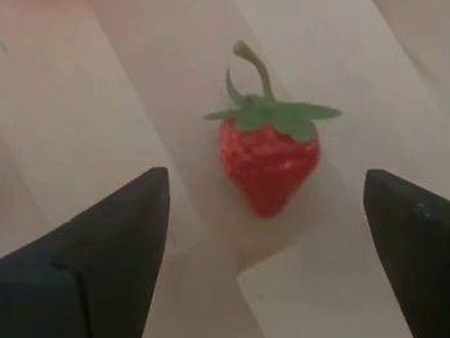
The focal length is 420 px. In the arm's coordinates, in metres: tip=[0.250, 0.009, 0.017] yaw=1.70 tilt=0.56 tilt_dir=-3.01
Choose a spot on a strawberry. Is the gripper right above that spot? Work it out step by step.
Strawberry: at (269, 153)
Going straight down, the gripper lands at: (271, 192)
Offset right in the image ≈ -0.001 m
Offset up in the image ≈ 0.011 m
Image right, in the arm's axes = (cos(yaw), sin(yaw)) = (cos(1.70), sin(1.70)) = (-0.129, 0.992)
Image up, in the arm's axes = (-sin(yaw), cos(yaw)) = (-0.992, -0.129)
Move = offset right · image right + offset up · image up = -0.001 · (-0.129, 0.992) + 0.011 · (-0.992, -0.129) = (-0.011, -0.002) m
Target = tip + move = (0.250, 0.009) + (-0.011, -0.002) = (0.239, 0.007) m
Distance to move = √((-0.011)² + (-0.002)²) = 0.011 m
Lined up (within 0.02 m)? 0.011 < 0.02, so yes
